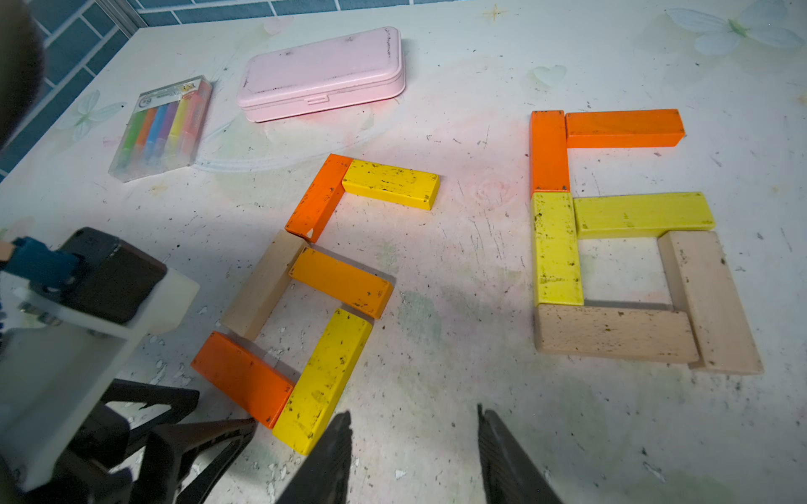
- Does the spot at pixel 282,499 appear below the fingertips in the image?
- yes
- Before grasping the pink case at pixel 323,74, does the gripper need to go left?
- yes
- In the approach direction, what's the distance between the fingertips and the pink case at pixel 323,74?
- 12.4 inches
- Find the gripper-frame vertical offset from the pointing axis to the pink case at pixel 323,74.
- up 4.8 inches
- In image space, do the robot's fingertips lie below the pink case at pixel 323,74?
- yes
